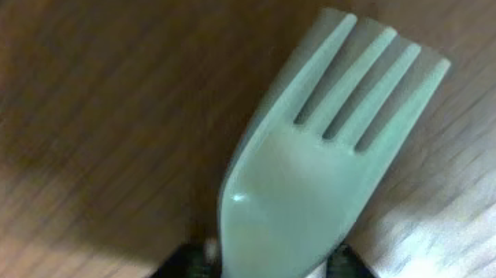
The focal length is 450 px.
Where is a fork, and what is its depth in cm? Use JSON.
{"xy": [358, 81], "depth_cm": 8.0}
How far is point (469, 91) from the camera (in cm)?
8.2
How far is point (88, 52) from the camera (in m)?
0.085
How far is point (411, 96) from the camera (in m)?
0.082
